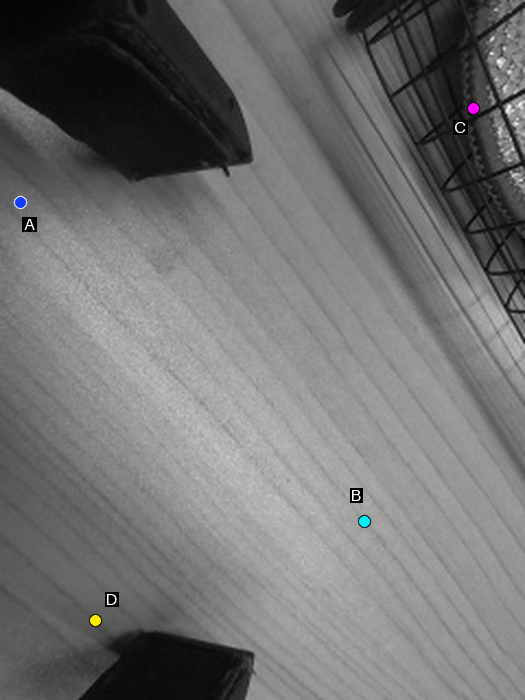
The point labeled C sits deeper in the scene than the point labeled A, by 3.4 centimetres.
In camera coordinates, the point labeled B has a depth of 12.3 centimetres.
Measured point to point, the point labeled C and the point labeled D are 15.0 centimetres apart.
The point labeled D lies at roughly 9.4 centimetres from the camera.
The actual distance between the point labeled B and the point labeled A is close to 10.8 centimetres.
